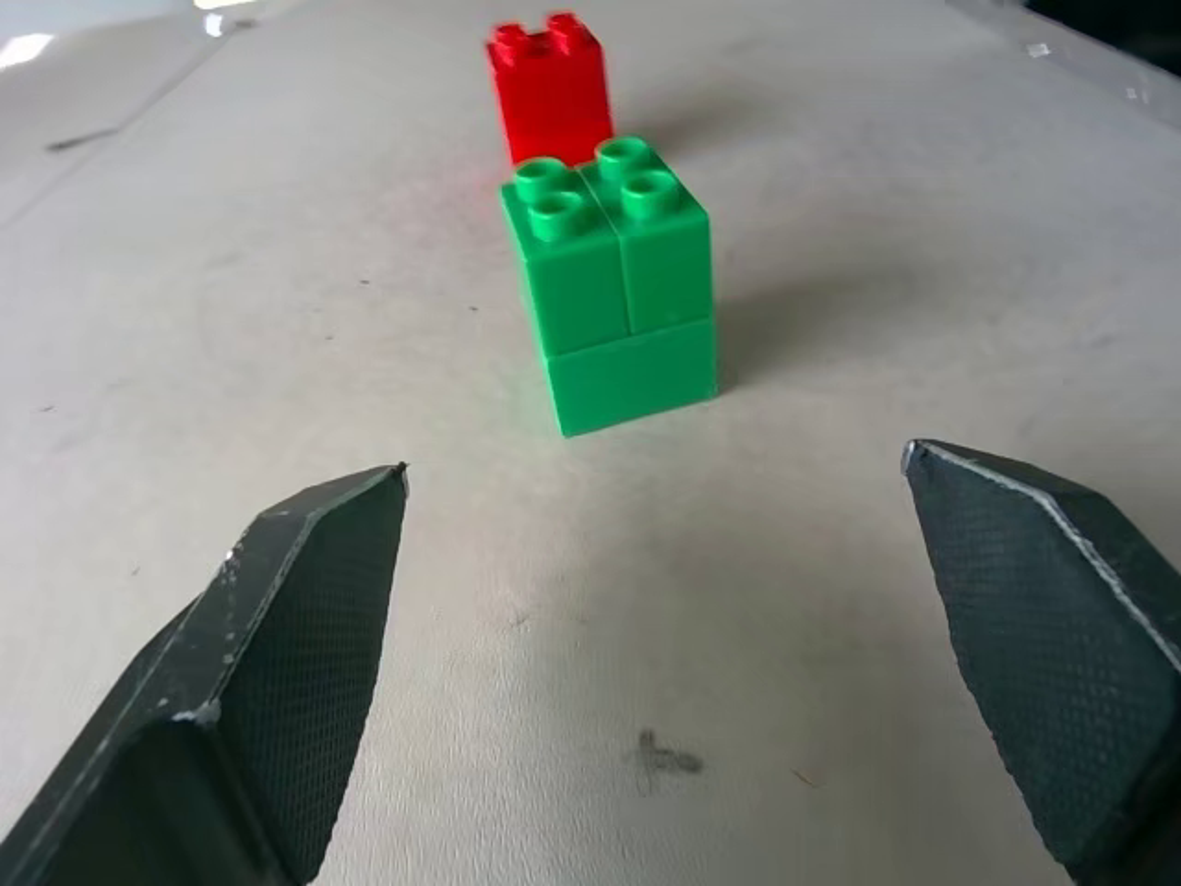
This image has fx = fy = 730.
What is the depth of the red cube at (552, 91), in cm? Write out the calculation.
Physical span ≈ 3.2 cm
Endpoints: (498, 103), (606, 80)
Span in the image = √((606 - 498)² + (103 - 80)²) = 110 px
Distance = focal length · physical span / span in the image = 730 · 3.2 / 110 = 21.2 cm
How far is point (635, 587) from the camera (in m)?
0.126
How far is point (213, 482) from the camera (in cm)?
15.8
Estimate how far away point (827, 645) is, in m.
0.110
